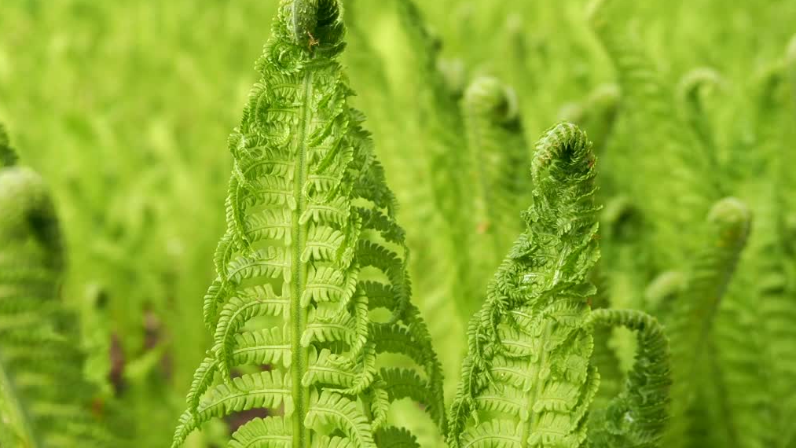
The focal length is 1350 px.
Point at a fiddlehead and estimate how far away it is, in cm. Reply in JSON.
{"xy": [493, 173], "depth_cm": 81.9}
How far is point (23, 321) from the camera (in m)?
0.541
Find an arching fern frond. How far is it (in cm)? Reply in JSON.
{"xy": [658, 141], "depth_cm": 100.7}
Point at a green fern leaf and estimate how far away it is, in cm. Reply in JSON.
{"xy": [699, 307], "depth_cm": 80.1}
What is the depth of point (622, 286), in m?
0.909
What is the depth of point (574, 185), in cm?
62.2
